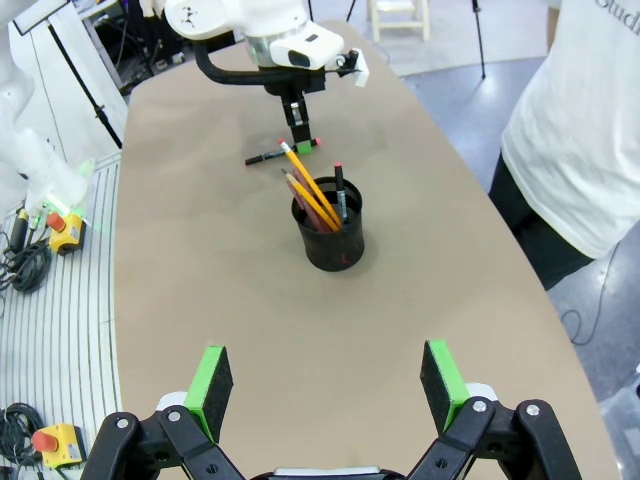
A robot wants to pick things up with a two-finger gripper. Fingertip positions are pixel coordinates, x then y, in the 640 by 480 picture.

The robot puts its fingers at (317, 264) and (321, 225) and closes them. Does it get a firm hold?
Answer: Yes

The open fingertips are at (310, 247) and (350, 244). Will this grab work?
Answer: No

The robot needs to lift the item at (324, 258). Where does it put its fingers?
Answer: [[298, 246], [368, 233]]

